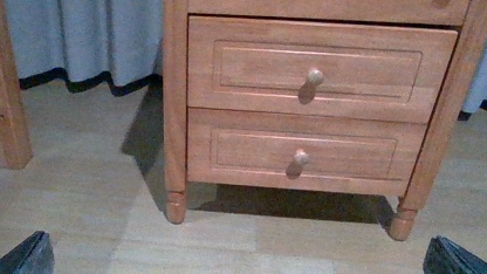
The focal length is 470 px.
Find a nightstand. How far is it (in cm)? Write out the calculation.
Pixel: (324, 42)
Edge pixels: (164, 63), (469, 86)
Span in pixels = √((469 - 164)² + (86 - 63)²) = 306 px
Real span ≈ 43.2 cm
Depth = focal length × real span / span in pixels = 470 × 43.2 / 306 = 66.4 cm
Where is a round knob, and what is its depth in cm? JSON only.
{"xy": [301, 158], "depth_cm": 73.5}
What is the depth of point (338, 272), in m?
0.794
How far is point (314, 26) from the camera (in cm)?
63.6
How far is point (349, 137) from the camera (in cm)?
71.7
